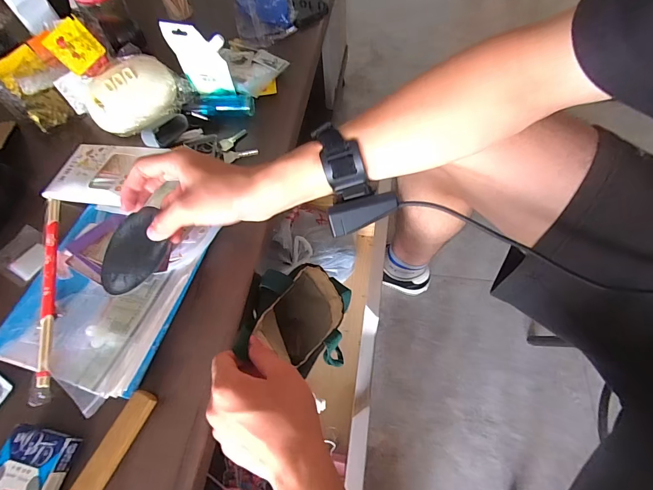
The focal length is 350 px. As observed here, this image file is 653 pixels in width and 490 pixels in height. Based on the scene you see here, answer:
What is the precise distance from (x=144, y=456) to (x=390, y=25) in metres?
1.538

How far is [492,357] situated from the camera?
2.493ft

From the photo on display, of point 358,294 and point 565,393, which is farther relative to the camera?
point 565,393

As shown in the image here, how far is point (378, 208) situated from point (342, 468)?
1.180 ft

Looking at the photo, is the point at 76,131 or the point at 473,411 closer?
the point at 76,131

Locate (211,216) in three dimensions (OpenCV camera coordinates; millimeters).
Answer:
(-106, -26, 322)

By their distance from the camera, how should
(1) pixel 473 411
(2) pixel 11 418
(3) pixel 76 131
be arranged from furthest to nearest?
(1) pixel 473 411 > (3) pixel 76 131 > (2) pixel 11 418

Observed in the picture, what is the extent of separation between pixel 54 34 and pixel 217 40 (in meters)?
0.229

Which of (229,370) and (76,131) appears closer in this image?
(229,370)

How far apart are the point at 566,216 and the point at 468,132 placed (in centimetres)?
14.1

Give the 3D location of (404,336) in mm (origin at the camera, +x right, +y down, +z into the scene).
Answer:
(177, 206, 790)

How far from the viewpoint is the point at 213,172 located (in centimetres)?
31.7

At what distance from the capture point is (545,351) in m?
0.744

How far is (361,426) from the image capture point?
37.7cm

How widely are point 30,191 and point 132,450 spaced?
17.07 inches

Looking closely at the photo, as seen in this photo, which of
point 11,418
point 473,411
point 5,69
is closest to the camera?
point 11,418

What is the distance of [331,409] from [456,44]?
159.4 centimetres

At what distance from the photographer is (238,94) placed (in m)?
0.546

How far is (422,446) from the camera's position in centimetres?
68.9

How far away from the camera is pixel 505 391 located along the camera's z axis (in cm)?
73.1

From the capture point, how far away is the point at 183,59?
20.10 inches

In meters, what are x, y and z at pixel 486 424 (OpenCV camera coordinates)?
(0.322, 0.360, 0.705)

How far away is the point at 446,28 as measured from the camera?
145.0cm
